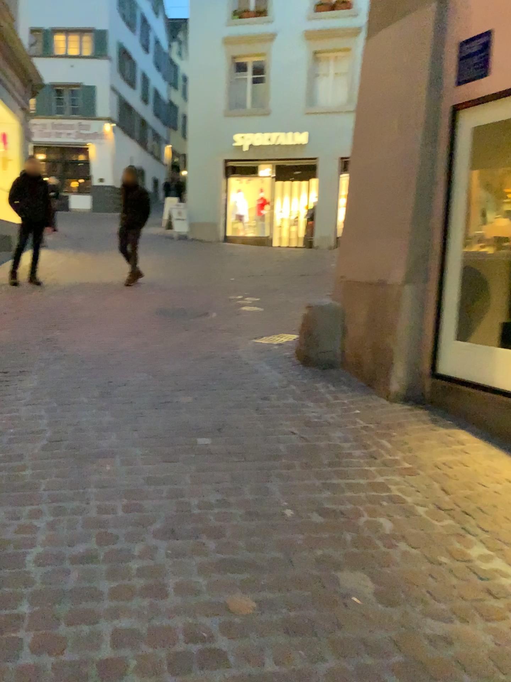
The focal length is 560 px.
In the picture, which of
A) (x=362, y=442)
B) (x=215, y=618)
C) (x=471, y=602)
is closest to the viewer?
(x=215, y=618)

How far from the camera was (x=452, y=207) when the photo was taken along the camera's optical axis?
3.83 meters

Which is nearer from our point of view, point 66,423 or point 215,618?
point 215,618

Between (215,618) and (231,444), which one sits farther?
(231,444)

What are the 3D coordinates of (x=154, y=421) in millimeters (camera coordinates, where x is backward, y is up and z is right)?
(-3199, -495, -568)

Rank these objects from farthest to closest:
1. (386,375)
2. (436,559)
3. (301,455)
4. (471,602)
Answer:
1. (386,375)
2. (301,455)
3. (436,559)
4. (471,602)

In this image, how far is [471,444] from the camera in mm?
3262

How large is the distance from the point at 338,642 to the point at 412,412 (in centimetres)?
223

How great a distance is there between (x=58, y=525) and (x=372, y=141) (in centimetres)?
347

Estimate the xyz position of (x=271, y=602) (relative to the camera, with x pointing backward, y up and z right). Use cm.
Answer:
(-183, -87, 6)

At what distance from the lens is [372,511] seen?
8.09 feet

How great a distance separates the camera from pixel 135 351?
4496 millimetres

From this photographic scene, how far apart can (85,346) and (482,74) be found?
3.44m

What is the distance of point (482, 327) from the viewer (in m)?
3.99

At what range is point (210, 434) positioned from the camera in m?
3.10

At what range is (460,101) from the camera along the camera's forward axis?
11.9ft

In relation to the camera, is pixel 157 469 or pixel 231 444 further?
pixel 231 444

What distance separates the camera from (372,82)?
4.29 m

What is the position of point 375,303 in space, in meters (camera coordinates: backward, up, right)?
(-4.19, 0.22, 0.90)

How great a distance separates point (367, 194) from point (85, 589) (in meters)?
3.45

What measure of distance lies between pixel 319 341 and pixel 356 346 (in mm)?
358

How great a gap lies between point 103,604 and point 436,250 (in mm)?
3081

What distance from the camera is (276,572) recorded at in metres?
1.98
